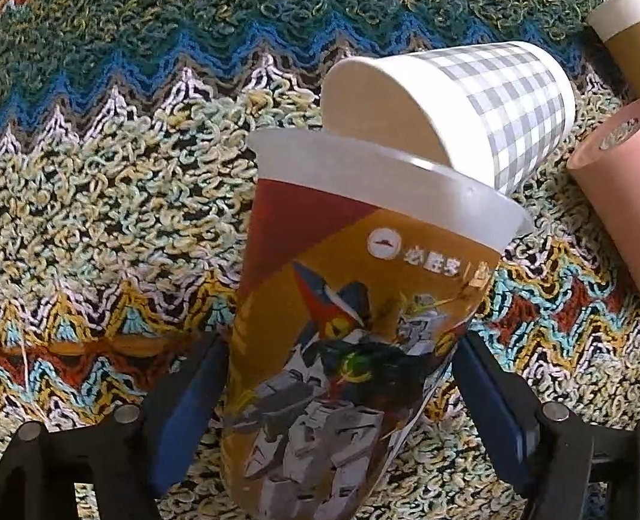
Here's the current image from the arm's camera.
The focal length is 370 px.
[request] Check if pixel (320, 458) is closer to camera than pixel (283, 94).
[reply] Yes
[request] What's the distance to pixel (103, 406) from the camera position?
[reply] 14.2 centimeters
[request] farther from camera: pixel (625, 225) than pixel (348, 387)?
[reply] Yes
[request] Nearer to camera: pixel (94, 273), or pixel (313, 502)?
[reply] Pixel (313, 502)
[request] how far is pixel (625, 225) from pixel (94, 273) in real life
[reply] 24.4 centimeters
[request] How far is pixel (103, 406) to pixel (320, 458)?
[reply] 11.9 centimeters
